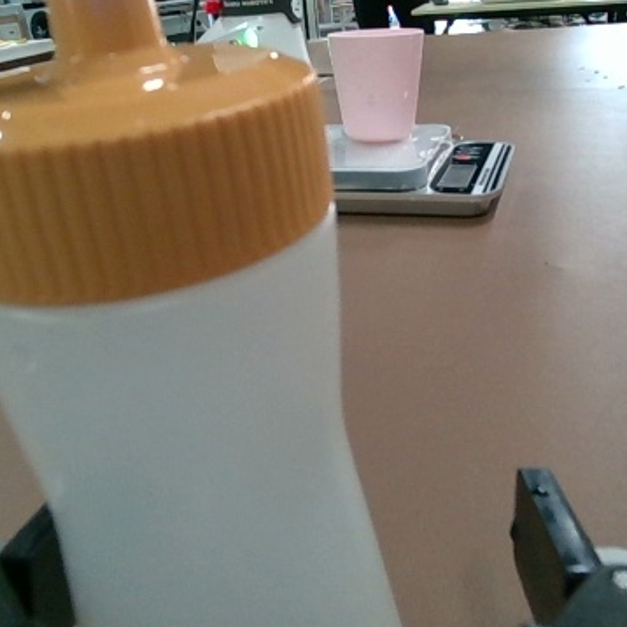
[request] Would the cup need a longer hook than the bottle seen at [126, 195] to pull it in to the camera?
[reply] yes
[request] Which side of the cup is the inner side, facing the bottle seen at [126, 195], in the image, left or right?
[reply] left
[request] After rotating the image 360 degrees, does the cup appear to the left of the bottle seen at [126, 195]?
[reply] no
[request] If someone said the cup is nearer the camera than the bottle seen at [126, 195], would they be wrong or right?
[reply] wrong
